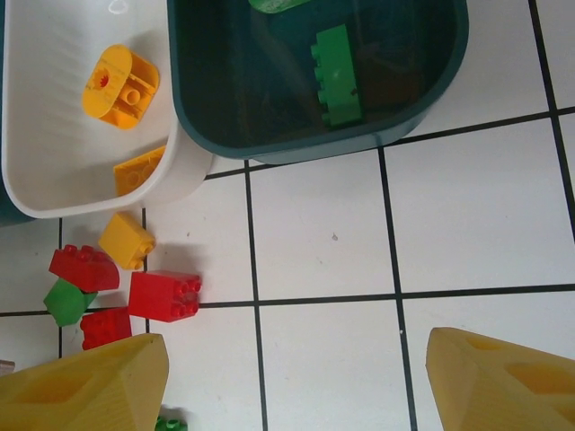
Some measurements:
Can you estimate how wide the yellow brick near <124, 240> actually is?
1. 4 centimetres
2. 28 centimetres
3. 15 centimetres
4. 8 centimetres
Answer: 1
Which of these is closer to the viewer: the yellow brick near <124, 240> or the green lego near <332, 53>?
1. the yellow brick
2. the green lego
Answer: 2
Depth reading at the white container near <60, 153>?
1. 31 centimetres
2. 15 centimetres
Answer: 1
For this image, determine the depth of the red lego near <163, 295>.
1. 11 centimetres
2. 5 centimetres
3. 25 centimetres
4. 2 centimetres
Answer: 3
